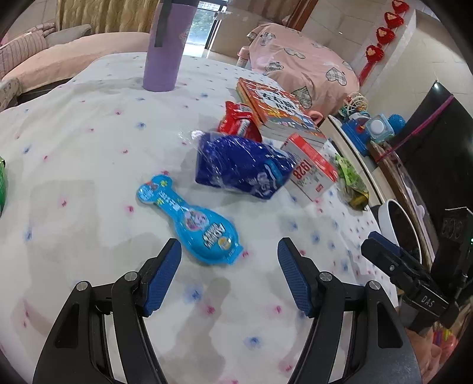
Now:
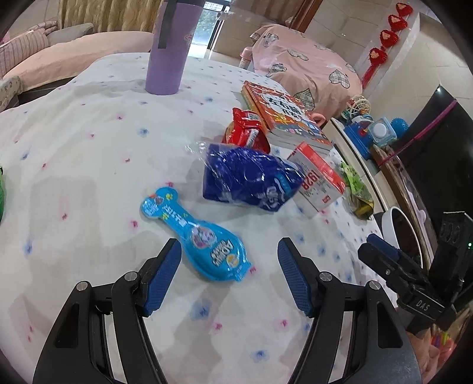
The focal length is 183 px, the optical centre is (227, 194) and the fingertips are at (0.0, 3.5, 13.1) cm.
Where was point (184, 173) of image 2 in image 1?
[178, 163]
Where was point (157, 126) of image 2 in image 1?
[154, 121]
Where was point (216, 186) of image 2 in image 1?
[207, 170]
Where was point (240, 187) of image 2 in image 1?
[230, 172]
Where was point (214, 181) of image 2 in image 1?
[205, 165]
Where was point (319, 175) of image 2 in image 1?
[311, 165]
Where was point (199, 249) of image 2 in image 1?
[191, 231]
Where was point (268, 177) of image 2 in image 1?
[259, 163]
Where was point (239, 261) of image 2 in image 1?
[230, 244]
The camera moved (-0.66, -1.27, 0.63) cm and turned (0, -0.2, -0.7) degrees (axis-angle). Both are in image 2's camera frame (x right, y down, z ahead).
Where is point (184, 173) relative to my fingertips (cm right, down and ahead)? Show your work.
Same point in image 1: (178, 163)
Lens distortion: small
Corrected for the turn = (178, 163) rotated by (0, 0.2, 0.7) degrees = (179, 162)
Parallax in y = 162 - 173 = -11 px
Pixels from centre = 162 - 194 = -32 px
Depth = (focal length × move down - pixels from centre × move ahead) / parallax = (183 × (-1.27) - (-32) × 0.63) / (-11) = (-232.41 - (-20.16)) / (-11) = -212.25 / (-11) = 19.3 cm
Right of the camera ≈ -4.7 cm
Down from the camera ≈ -2.2 cm
Offset = (right, down, depth) - fingertips = (-4.7, -2.2, 19.3) - (0.0, 3.5, 13.1) = (-4.7, -5.7, 6.2) cm
Between the fingers? no
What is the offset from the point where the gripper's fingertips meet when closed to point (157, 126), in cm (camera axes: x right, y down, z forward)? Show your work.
Same point in image 1: (154, 121)
Lens distortion: too large to triangulate
Estimated depth ≈ 21.0 cm
Right of the camera ≈ -9.0 cm
Down from the camera ≈ -8.6 cm
Offset = (right, down, depth) - fingertips = (-9.0, -8.6, 21.0) - (0.0, 3.5, 13.1) = (-9.0, -12.1, 7.9) cm
Between the fingers? no
